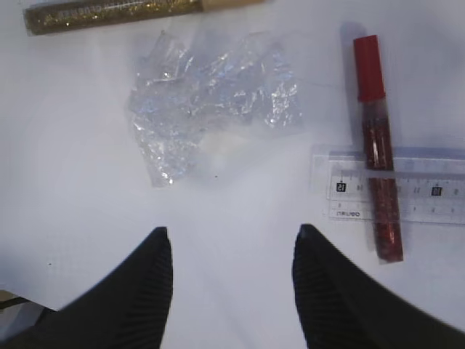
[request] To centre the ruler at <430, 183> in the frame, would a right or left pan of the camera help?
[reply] right
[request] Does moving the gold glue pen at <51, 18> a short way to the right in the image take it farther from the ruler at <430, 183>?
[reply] no
